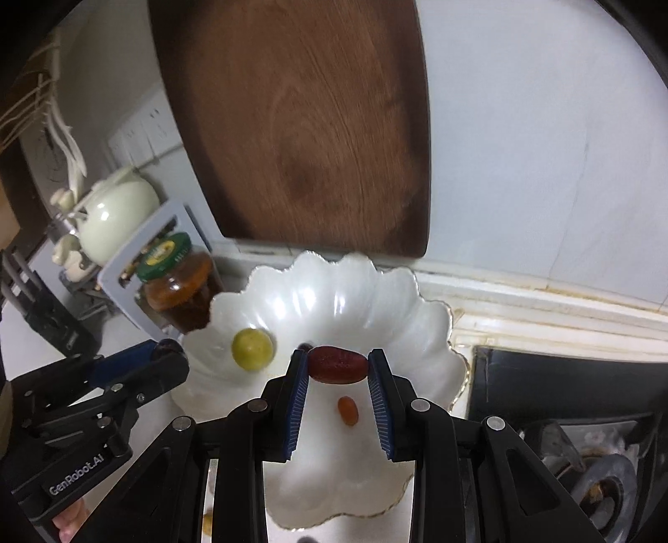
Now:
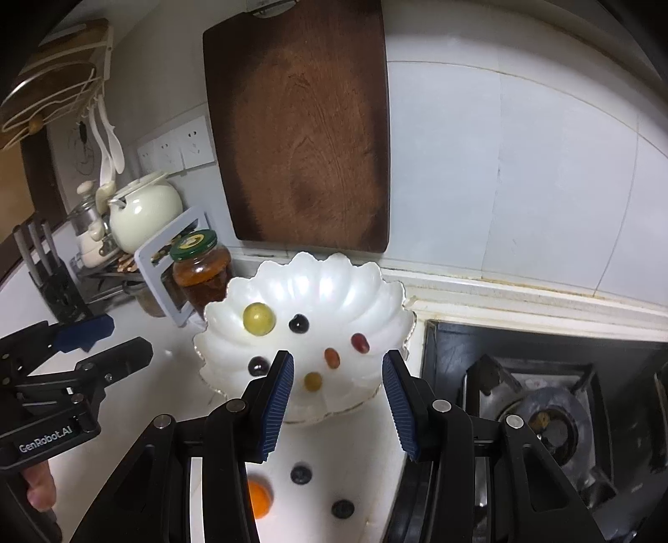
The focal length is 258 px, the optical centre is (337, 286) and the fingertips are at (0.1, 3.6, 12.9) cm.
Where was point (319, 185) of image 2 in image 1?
[319, 159]
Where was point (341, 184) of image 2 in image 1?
[353, 155]
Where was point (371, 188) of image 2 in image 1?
[401, 161]
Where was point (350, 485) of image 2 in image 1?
out of view
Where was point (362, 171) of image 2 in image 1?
[385, 134]
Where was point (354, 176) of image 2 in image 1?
[372, 142]
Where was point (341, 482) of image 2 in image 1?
out of view
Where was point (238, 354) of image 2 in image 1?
[229, 395]
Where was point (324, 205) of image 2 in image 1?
[330, 188]
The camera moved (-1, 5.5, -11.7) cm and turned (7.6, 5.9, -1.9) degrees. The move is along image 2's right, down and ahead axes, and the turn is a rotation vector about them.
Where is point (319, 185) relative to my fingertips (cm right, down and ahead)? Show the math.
In image 1: (319, 159)
Lens distortion: small
With the camera's turn undone = (319, 159) rotated by (-7.6, -5.9, 1.9) degrees = (297, 197)
Parallax in x = 297 − 319 = -22 px
Pixels from centre = 297 − 337 = -40 px
Depth = (focal length × move right − pixels from centre × move ahead) ÷ parallax = (258 × (-1) − (-40) × (-11.7)) ÷ (-22) = (-258 − 468) ÷ (-22) = -726 ÷ (-22) = 33.0 cm
Right of the camera ≈ -2.5 cm
Down from the camera ≈ -13.7 cm
Offset = (right, down, depth) − fingertips = (-2.5, -13.7, 33.0) − (0.1, 3.6, 12.9) = (-2.6, -17.3, 20.1) cm
Is that point where the fingertips would close? no
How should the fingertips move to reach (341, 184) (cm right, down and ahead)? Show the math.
In image 1: (353, 155)
Lens distortion: too large to triangulate
Depth by eye ≈ 32.0 cm
Right of the camera ≈ 0.5 cm
Down from the camera ≈ -13.5 cm
Offset = (right, down, depth) − fingertips = (0.5, -13.5, 32.0) − (0.1, 3.6, 12.9) = (0.4, -17.1, 19.1) cm
Is that point where the fingertips would close? no
